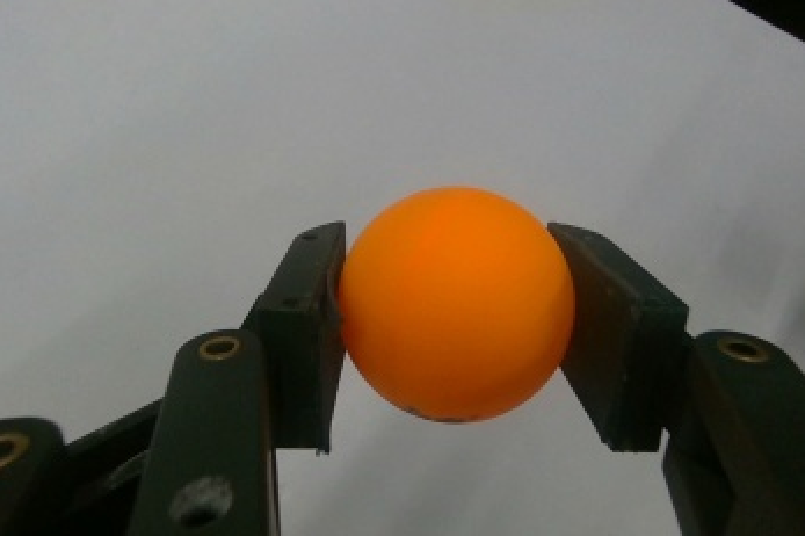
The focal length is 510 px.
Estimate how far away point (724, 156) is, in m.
0.268
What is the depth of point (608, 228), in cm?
23.5
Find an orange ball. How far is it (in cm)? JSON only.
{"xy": [458, 295], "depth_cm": 8.1}
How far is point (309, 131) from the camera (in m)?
0.229
